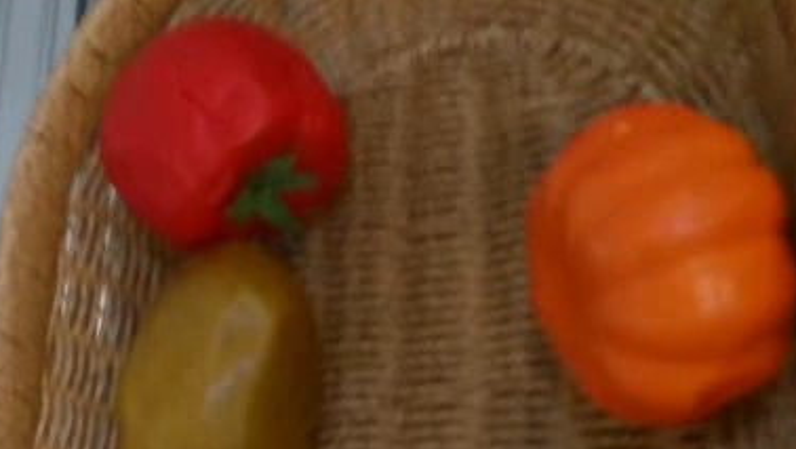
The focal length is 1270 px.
1. For someone standing across from the camera and looking straight back at it, is the brown potato to the left or right of the orange pumpkin?
right
2. Counting pixel columns from the left edge, does the brown potato come before the middle column?
yes
3. Hooking the orange pumpkin and towing it rightward across the picture would take it which way, away from the centre or toward the centre?
away from the centre
